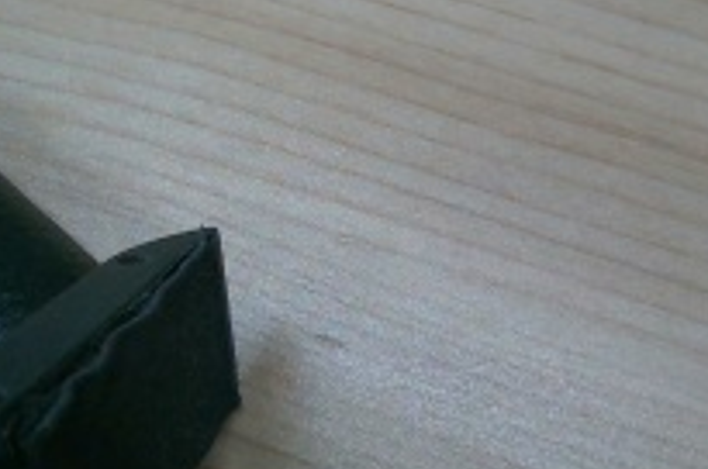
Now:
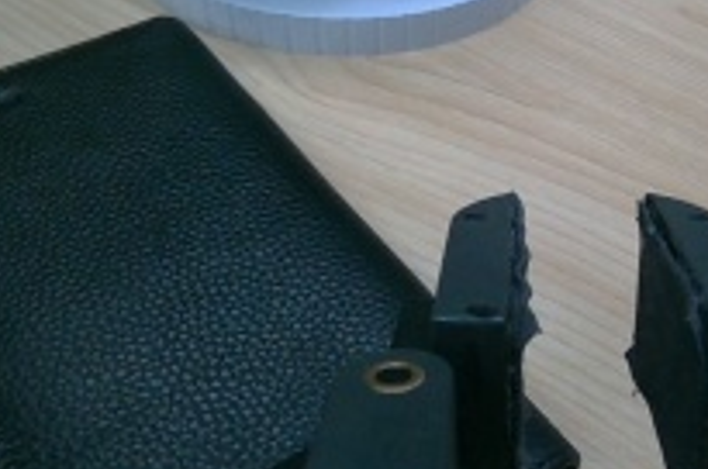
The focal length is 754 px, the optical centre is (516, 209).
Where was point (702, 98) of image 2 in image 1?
out of view
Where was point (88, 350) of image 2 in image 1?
out of view
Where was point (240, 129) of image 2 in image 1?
out of view
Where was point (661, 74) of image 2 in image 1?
out of view
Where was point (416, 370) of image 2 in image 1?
on the gripper
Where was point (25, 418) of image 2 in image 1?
out of view
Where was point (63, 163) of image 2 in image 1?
out of view
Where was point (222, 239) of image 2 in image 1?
out of view
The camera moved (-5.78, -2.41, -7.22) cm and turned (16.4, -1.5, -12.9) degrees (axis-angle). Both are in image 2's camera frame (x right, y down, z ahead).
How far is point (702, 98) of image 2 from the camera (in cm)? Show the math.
Same point in image 1: out of view, so can't triangulate
Estimated depth ≈ 26.5 cm
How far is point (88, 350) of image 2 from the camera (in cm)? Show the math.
Same point in image 1: out of view, so can't triangulate
Estimated depth ≈ 15.7 cm
